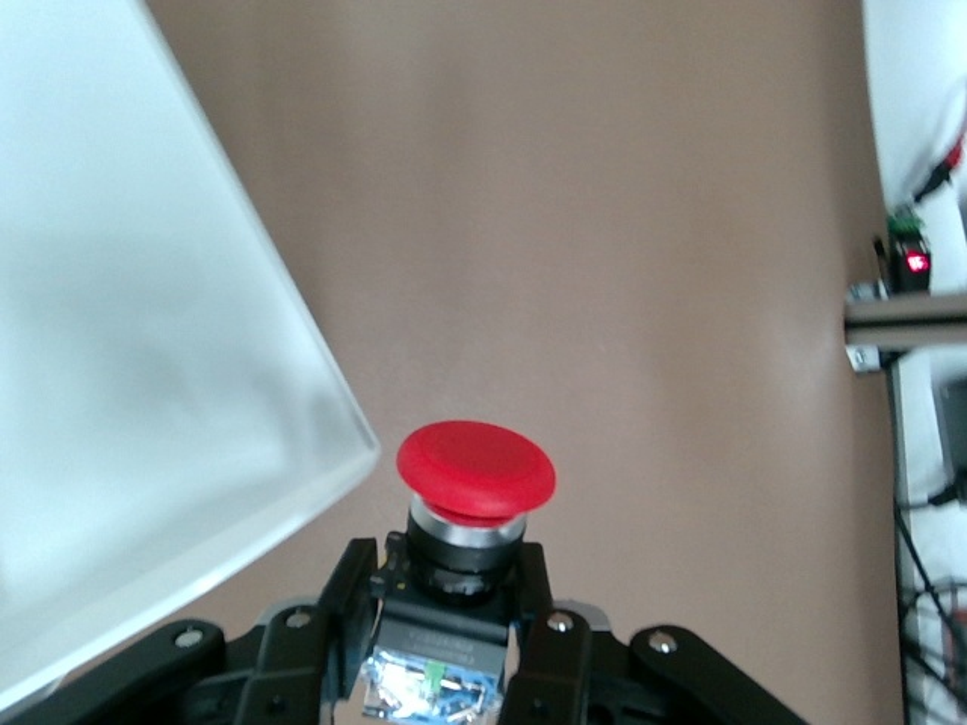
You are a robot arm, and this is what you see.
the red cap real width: 37 mm
